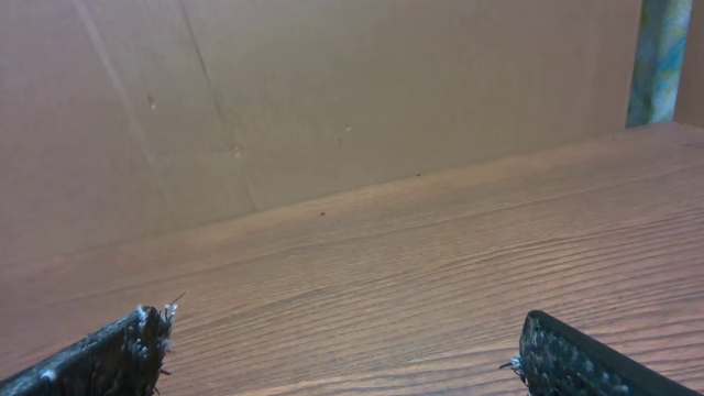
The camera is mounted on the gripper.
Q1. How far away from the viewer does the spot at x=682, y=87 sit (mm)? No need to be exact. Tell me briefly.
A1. Looks like 574 millimetres.

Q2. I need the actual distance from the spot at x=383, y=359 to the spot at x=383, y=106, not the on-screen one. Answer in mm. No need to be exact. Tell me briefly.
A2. Roughly 395 millimetres in a straight line.

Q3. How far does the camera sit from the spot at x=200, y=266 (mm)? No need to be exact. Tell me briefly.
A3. 518 millimetres from the camera.

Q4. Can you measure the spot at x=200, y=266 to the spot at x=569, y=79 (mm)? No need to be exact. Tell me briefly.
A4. Best guess: 641 millimetres.

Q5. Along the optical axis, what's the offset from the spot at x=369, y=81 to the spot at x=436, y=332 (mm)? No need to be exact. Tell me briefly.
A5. My estimate is -245 millimetres.

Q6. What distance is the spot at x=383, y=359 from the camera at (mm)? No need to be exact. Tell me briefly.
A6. 303 millimetres, roughly.

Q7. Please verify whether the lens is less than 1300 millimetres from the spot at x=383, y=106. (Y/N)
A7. Y.

